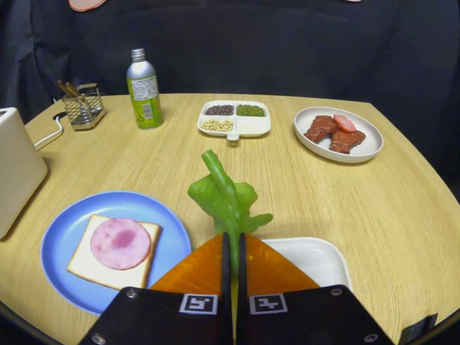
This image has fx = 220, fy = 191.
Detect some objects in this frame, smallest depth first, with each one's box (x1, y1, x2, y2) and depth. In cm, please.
bread slice: [67, 214, 161, 291]; 17.3 cm
pink ham slice: [91, 218, 151, 270]; 20.7 cm
green bottle: [127, 48, 163, 129]; 40.8 cm
white round plate: [294, 107, 384, 163]; 41.9 cm
metal wire basket: [62, 83, 105, 131]; 45.6 cm
white divided tray: [197, 100, 271, 141]; 47.3 cm

